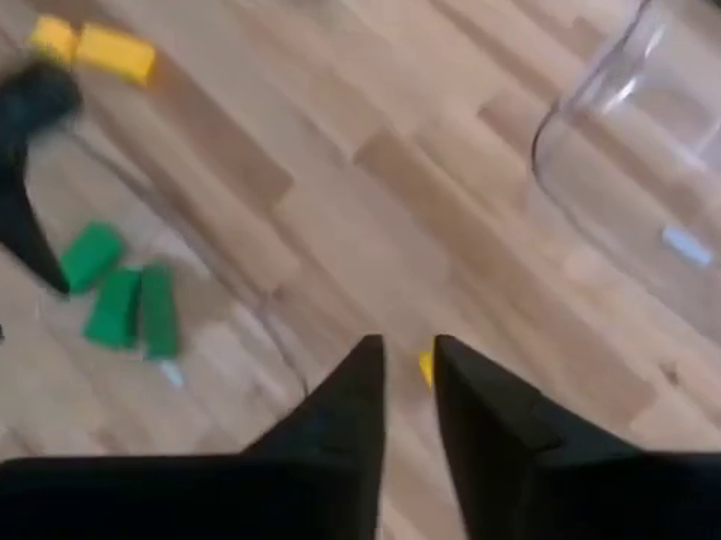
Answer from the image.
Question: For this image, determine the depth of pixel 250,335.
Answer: 15.4 in.

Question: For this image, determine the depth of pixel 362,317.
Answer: 14.9 in.

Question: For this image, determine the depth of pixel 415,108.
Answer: 15.3 in.

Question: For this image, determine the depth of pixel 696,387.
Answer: 13.5 in.

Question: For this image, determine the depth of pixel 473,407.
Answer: 3.0 in.

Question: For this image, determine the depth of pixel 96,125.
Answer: 16.7 in.

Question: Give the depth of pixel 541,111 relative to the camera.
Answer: It's 14.8 in away.

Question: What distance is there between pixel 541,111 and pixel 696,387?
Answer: It comes to 9.1 in.

